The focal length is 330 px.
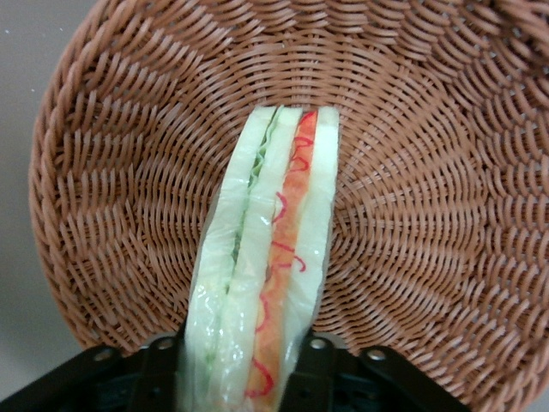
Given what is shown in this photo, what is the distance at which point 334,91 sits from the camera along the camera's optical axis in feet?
0.619

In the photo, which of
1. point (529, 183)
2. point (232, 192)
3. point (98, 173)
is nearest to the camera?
point (232, 192)

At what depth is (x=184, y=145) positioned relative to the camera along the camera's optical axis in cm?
20.4

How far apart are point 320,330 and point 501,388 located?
0.337 feet

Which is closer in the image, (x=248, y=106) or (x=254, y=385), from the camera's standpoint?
(x=254, y=385)

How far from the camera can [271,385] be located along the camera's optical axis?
115 mm

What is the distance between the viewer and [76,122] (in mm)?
171

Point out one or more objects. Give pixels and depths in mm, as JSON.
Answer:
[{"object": "basket", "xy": [412, 215], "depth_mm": 198}]

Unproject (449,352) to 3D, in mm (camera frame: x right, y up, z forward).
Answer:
(107, -88, 204)

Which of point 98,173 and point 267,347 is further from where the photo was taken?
point 98,173

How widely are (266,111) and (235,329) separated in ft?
0.339

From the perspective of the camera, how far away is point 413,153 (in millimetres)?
190

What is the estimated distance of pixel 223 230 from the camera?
135 mm

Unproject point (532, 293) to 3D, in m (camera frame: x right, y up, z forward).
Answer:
(0.137, -0.044, 0.177)

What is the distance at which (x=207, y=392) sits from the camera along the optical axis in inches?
4.51

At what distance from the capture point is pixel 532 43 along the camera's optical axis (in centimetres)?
13.9

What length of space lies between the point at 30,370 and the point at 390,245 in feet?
0.994
